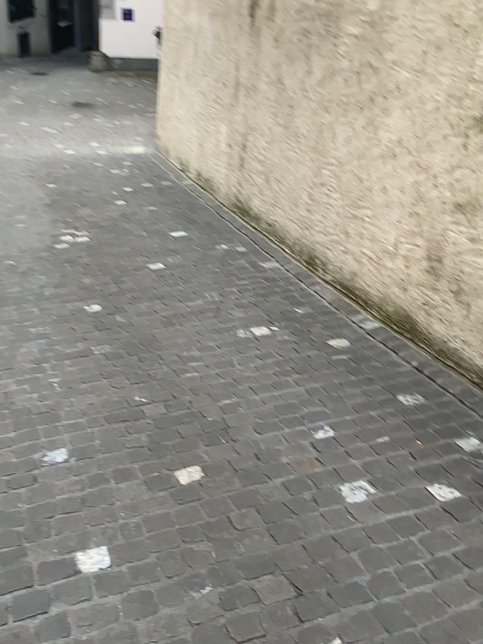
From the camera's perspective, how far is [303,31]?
174 inches

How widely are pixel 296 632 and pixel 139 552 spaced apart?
1.81 feet

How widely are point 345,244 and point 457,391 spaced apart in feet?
4.16

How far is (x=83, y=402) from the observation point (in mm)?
3145

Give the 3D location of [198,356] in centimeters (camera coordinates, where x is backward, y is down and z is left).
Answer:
(-356, 16, 20)

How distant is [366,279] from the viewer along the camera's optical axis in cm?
391

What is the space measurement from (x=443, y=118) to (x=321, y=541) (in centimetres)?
185

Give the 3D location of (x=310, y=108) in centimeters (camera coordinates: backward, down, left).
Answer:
(-440, -128, -41)

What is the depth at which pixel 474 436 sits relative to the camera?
9.11ft

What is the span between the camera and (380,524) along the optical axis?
2.31 m

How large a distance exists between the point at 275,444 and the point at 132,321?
4.81 feet

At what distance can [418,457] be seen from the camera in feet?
8.74

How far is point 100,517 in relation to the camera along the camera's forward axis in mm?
2396

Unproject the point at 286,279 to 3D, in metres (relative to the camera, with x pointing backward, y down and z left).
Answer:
(-4.62, -0.26, -0.28)

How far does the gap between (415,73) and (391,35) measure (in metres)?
0.30

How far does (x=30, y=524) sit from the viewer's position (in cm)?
237

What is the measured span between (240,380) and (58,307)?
4.63 ft

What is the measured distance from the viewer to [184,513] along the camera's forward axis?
2402 mm
